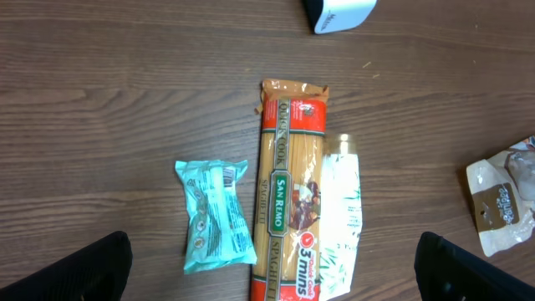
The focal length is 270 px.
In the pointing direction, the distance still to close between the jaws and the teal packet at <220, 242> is 160 mm.
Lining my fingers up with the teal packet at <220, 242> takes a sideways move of 54 mm to the left.
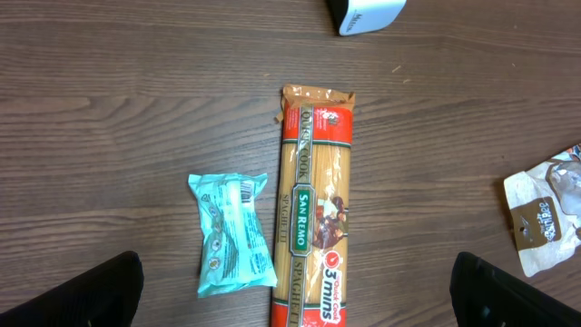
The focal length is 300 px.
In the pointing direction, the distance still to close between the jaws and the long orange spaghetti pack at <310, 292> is 150 mm.
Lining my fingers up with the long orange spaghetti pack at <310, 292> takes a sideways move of 20 mm to the right.
